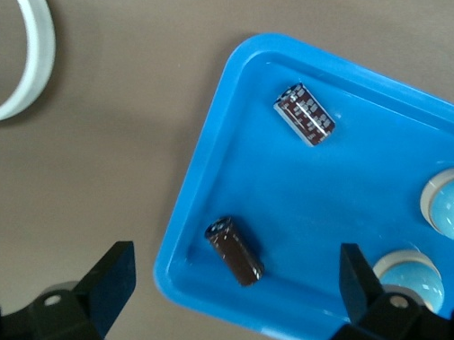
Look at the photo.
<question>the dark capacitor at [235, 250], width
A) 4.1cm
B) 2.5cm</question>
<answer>B</answer>
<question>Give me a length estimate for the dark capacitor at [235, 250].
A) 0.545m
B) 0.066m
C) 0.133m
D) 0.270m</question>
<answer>B</answer>
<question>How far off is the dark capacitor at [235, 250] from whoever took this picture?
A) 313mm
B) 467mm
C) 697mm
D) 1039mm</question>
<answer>A</answer>
